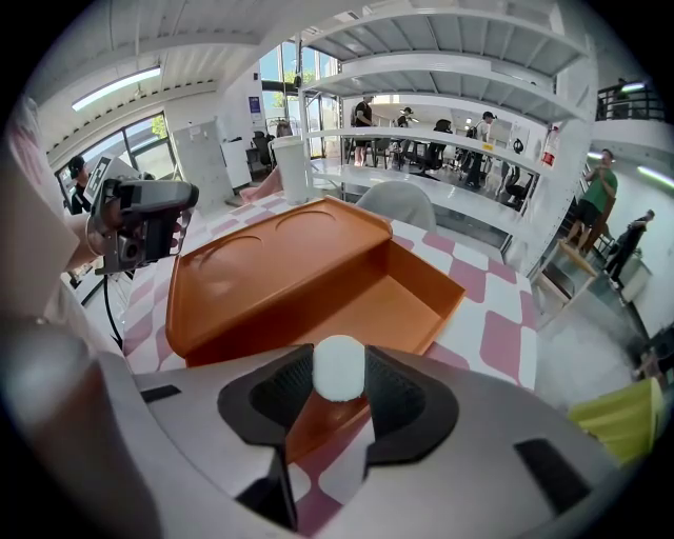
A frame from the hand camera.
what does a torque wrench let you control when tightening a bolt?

How much torque is applied.

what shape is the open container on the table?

Rectangular, like a shallow box.

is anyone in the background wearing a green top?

Yes, one person on the right.

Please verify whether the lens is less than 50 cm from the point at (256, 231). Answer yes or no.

Yes.

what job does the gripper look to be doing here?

It seems to be moving a small white object it's holding, probably to or from the open container.

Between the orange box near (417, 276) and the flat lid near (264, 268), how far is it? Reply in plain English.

Roughly 16.9 cm.

